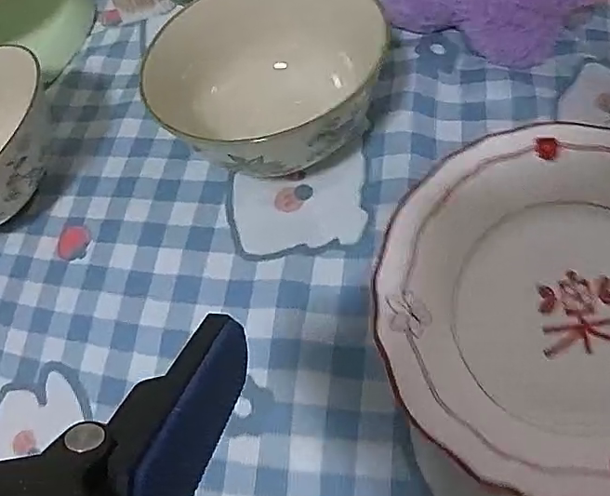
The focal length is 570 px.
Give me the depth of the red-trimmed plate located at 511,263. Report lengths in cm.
About 24.9 cm
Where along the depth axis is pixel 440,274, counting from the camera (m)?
About 0.243 m
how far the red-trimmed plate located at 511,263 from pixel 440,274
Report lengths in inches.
About 1.4 in
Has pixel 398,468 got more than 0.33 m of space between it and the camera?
No
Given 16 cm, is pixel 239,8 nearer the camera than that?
No
